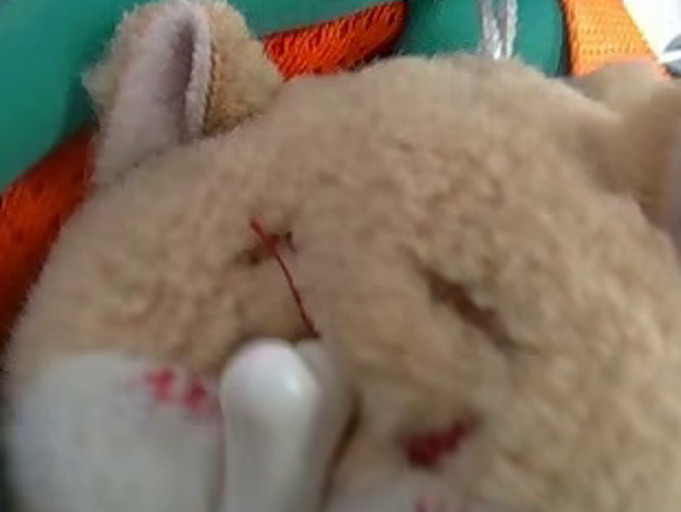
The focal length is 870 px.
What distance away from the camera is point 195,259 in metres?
0.070

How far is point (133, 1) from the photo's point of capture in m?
0.079

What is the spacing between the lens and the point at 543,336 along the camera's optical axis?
0.063 metres

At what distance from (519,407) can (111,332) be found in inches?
1.26

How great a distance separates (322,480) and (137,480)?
0.048ft

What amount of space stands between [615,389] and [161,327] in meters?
0.034

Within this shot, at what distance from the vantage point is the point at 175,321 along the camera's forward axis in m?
0.068

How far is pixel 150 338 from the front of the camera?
68mm

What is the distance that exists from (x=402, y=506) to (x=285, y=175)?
27 mm

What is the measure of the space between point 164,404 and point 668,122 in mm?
45

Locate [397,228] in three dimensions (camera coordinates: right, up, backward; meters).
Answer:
(0.004, 0.002, -0.066)

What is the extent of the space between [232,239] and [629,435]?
0.033 m

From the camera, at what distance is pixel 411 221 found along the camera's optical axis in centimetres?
6.6

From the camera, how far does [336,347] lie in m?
0.065

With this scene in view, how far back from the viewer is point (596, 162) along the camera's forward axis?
0.072 m

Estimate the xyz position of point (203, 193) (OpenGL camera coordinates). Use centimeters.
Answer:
(-1.1, 0.5, -7.2)

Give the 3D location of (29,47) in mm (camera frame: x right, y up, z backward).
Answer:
(-27, 18, -76)

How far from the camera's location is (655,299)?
0.067 m
